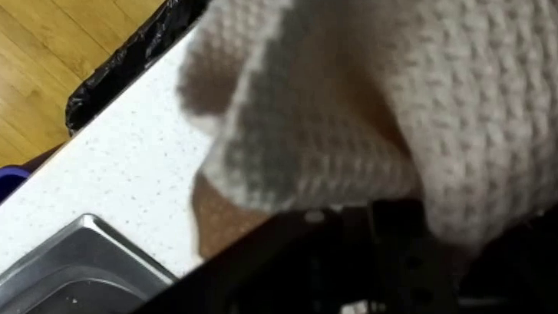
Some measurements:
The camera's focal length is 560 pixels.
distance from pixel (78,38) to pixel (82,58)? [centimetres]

6.0

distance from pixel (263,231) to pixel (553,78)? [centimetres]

6.3

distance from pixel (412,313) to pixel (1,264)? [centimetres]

45.4

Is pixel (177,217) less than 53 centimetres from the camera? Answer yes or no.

yes

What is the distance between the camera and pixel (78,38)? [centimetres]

151.2

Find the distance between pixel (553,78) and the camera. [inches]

4.0

